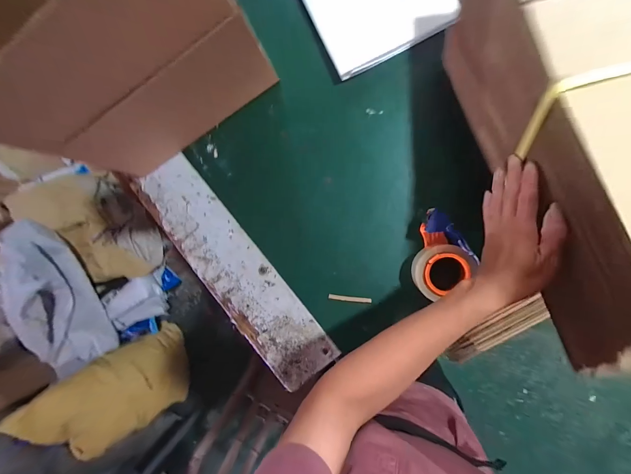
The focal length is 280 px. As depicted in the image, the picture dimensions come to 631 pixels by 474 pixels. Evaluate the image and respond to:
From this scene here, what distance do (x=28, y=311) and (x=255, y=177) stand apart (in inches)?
40.85

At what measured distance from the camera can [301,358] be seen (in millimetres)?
572

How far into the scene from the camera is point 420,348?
1.175 ft

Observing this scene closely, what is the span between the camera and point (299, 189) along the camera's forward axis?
1.851 ft

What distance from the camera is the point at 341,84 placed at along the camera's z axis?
0.541m

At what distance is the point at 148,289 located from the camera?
1.186 metres

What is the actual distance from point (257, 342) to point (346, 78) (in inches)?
21.91

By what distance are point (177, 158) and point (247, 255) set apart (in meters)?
0.267

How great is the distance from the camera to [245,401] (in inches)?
48.81

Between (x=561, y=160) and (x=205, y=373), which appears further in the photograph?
(x=205, y=373)

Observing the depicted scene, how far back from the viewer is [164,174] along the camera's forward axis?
61.7 cm

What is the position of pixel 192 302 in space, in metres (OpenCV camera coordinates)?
(-0.674, 0.355, 1.519)

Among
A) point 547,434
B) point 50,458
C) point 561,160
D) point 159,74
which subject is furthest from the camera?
point 547,434

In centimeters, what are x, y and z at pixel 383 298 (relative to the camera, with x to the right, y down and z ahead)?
(13.2, 11.9, 54.3)

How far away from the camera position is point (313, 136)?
0.554m

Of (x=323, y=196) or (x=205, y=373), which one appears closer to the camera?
(x=323, y=196)

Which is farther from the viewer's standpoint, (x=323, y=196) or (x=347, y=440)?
(x=323, y=196)

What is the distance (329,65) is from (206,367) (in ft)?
4.990

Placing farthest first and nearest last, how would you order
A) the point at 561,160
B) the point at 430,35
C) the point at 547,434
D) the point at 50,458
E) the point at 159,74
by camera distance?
the point at 547,434, the point at 50,458, the point at 430,35, the point at 159,74, the point at 561,160

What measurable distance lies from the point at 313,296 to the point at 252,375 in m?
0.906

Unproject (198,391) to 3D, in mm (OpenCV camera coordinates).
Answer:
(-639, 843, 1521)

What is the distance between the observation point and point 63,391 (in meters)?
1.126

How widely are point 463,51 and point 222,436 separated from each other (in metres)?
1.485
